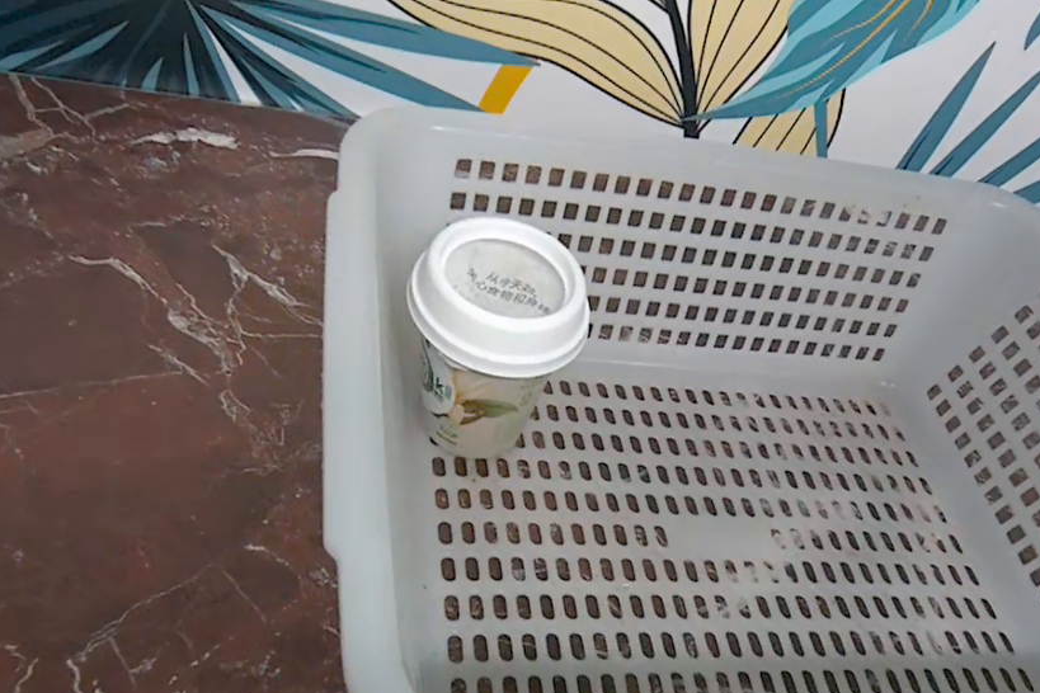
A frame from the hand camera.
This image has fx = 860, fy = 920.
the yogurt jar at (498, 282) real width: 6.5 centimeters.
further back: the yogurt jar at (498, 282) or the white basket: The white basket.
